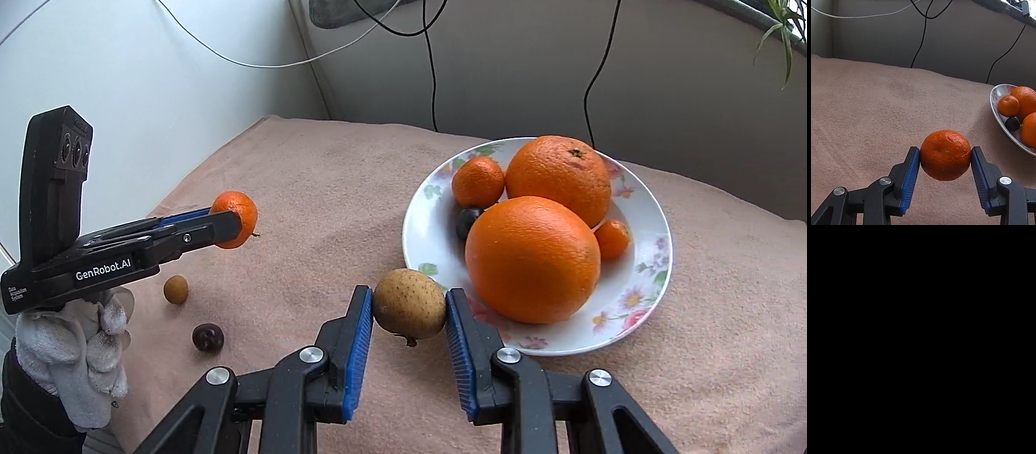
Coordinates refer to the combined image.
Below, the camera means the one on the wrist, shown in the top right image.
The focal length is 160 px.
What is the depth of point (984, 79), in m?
0.517
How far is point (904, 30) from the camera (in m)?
0.373
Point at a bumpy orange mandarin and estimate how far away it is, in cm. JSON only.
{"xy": [945, 154], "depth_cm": 11.0}
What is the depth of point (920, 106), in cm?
24.4
